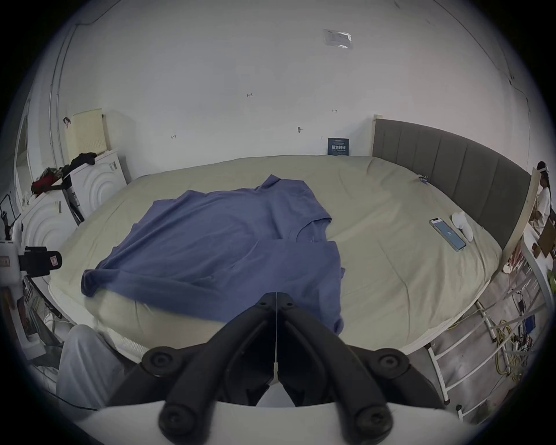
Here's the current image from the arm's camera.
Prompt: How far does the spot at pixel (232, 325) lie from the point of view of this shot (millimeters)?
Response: 67 millimeters.

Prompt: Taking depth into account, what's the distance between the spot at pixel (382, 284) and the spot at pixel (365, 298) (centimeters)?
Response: 5.1 centimeters.

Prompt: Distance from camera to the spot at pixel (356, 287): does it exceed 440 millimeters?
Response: No.

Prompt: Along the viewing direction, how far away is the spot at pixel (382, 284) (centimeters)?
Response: 24.8 centimeters.

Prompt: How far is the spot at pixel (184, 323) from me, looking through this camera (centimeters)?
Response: 20.9 centimeters.

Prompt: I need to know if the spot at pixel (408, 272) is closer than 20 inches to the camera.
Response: Yes.

